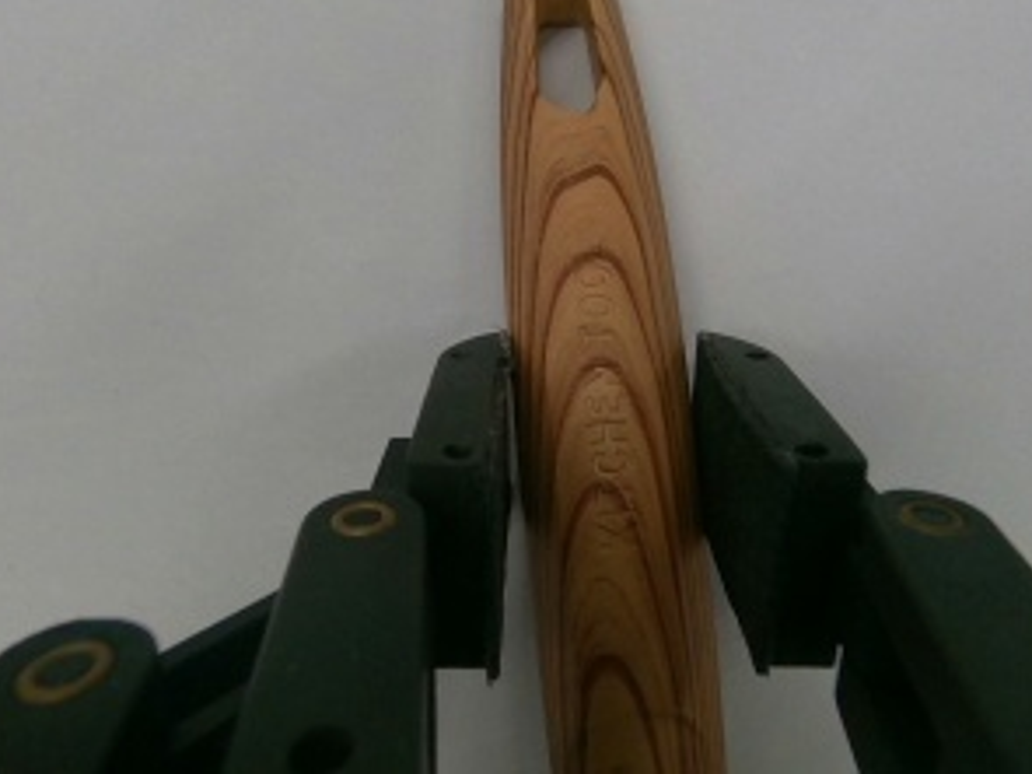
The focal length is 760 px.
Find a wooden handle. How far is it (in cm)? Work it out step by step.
Position in the image: (606, 355)
Edge pixels: (518, 372), (682, 356)
Apparent size = sqrt((682 - 518)^2 + (372 - 356)^2) = 165 px
Real size: about 2.0 cm
Distance = focal length * real size / apparent size = 760 * 2.0 / 165 = 9.2 cm
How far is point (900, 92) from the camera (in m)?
0.112
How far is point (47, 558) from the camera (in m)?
0.113
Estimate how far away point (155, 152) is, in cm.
12.1
